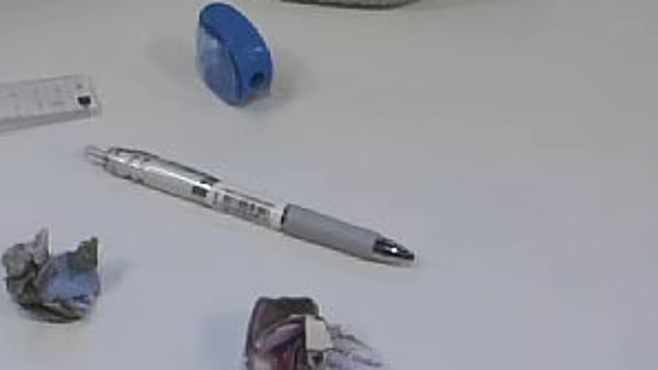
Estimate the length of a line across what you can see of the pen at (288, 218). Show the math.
Actual size ~ 15.0 cm
Edge pixels: (86, 148), (411, 261)
Size in pixels = sqrt((411 - 86)**2 + (261 - 148)**2) = 344 px
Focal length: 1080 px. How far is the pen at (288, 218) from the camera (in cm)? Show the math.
Depth = focal length * actual size / size in pixels = 1080 * 15.0 / 344 = 47.1 cm
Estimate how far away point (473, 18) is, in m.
0.535
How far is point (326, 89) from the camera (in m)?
0.504
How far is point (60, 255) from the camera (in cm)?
42.5
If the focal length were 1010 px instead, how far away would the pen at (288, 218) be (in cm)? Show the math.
Depth = focal length * actual size / size in pixels = 1010 * 15.0 / 344 = 44.0 cm
